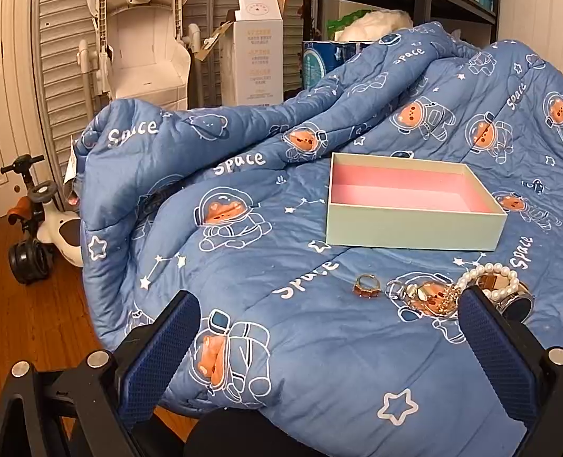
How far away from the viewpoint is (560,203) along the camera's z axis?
0.386 meters

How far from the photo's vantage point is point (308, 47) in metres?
0.722

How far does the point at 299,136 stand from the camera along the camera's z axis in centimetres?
49.7

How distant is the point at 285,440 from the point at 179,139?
1.120 feet

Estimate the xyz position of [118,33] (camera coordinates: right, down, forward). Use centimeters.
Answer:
(-72.9, -78.5, 106.4)

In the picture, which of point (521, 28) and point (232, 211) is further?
point (521, 28)

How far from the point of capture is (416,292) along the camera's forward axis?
0.889 feet

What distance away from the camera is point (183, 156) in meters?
0.386

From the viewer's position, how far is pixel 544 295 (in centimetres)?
24.1

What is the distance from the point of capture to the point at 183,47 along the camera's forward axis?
1.163m

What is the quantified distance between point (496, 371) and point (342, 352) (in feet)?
0.505

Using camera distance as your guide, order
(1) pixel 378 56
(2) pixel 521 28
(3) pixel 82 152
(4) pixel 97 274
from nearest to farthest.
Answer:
(4) pixel 97 274, (3) pixel 82 152, (1) pixel 378 56, (2) pixel 521 28

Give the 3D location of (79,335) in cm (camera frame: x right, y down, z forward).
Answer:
(-69.7, 37.3, 90.5)

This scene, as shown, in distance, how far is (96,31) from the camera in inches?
37.93

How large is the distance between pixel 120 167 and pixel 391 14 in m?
0.888

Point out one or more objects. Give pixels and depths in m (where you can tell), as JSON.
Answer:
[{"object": "blue astronaut-print quilt", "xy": [331, 370], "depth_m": 0.207}, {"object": "pink-lined box", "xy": [415, 207]}]

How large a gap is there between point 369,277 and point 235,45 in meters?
0.590

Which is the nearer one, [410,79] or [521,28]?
[410,79]
